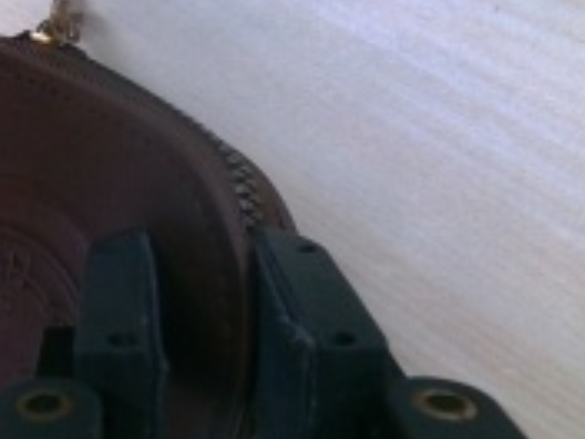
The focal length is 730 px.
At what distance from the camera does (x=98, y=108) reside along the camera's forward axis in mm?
119

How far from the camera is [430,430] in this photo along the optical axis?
0.231 feet

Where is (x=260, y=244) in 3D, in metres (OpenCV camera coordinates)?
(-0.005, 0.004, 0.108)

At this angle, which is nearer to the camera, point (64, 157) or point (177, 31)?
point (64, 157)

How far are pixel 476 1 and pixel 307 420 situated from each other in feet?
0.368

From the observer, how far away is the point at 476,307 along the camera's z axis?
0.168m

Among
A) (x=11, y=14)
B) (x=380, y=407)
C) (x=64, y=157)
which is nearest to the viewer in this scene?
(x=380, y=407)

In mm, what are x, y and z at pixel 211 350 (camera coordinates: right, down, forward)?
(-12, 19, 105)

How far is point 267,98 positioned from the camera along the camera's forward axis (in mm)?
164

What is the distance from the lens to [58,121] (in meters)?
0.123

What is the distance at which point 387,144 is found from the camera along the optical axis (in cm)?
16.5

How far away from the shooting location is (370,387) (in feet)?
0.262

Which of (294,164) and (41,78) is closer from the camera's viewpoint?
(41,78)

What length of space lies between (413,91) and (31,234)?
8.7 cm

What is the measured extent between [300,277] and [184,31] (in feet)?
0.291

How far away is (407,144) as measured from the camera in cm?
16.5

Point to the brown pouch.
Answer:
(64, 281)

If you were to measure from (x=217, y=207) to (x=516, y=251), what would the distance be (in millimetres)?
83
